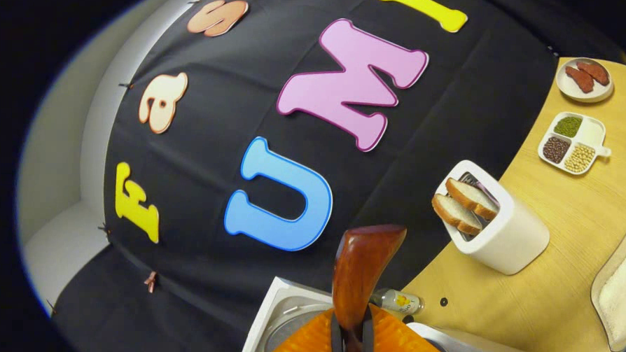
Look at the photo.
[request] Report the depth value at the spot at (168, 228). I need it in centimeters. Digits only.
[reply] 70.2
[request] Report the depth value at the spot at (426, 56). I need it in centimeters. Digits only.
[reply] 45.9
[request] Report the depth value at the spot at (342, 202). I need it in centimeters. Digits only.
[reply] 60.9
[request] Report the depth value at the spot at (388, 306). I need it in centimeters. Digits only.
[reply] 44.7
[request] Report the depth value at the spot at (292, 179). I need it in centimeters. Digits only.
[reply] 62.5
